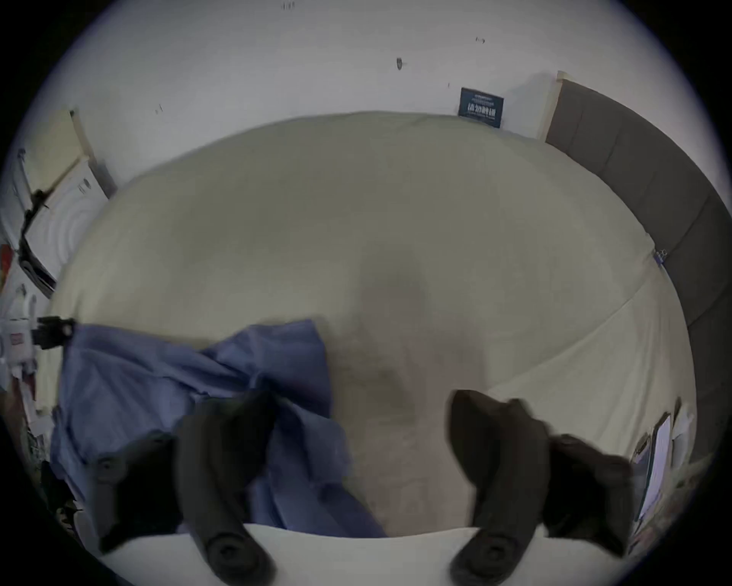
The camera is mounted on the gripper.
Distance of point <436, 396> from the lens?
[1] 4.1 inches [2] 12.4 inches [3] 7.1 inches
1
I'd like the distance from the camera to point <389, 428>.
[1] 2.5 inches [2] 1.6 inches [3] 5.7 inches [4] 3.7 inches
4
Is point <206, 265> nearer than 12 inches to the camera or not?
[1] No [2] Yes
2
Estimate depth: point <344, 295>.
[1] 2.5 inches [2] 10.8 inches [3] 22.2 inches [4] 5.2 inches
4
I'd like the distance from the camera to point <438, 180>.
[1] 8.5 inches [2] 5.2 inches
1
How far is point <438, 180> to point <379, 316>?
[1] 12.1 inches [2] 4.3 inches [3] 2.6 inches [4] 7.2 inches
4
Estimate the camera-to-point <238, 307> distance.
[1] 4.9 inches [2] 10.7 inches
1
